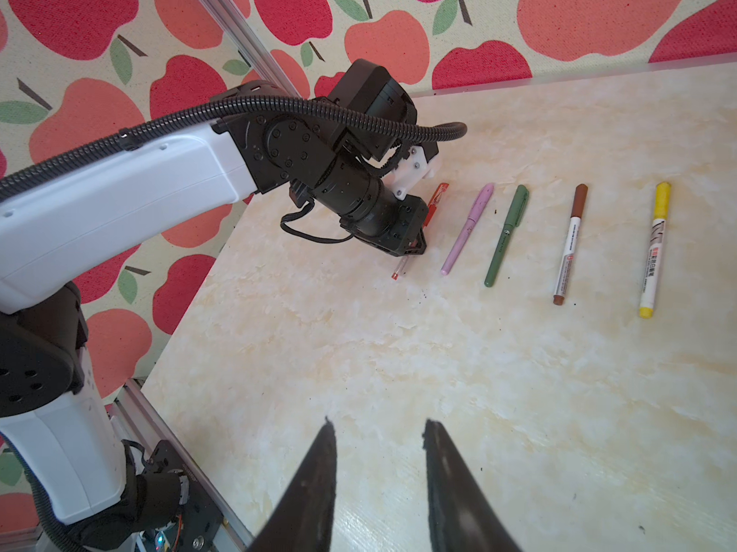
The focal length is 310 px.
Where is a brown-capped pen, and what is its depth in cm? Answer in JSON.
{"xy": [569, 244], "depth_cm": 35.0}
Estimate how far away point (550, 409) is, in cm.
30.4
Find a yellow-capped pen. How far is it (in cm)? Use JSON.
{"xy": [654, 249], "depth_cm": 31.0}
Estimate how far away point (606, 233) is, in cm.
34.7
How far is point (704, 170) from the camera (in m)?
0.329
